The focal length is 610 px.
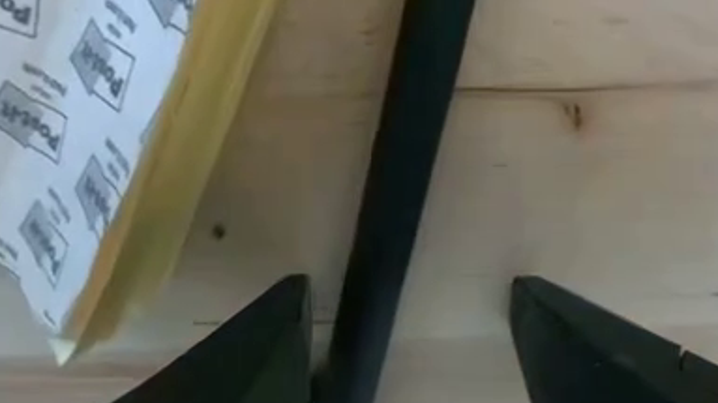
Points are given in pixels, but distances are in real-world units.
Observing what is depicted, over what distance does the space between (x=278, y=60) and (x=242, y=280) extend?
38 mm

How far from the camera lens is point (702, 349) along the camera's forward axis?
10.7 centimetres

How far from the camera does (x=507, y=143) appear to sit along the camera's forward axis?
0.095 metres

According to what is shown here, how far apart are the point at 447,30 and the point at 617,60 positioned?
0.027 m

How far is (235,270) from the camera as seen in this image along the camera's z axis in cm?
10.5

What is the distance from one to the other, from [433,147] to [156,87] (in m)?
0.043

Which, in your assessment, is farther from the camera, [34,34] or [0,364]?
[0,364]

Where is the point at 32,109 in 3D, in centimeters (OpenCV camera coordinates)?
(-5.1, -1.4, 9.5)

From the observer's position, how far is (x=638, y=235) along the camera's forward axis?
0.329 feet

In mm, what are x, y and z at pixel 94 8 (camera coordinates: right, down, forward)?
(-38, -28, 89)

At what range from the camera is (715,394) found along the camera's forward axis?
0.216 feet

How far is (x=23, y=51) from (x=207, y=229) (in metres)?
0.039

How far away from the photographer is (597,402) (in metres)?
0.078

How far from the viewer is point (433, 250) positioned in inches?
4.00

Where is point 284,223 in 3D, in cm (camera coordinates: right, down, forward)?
(-1.2, 0.4, 10.1)

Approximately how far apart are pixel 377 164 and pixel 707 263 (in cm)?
5.9

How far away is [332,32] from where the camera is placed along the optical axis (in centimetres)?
9.1

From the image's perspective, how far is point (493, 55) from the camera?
90 mm

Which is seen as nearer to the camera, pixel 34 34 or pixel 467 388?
pixel 34 34

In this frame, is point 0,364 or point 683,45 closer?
point 683,45

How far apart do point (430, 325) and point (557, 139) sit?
0.125ft
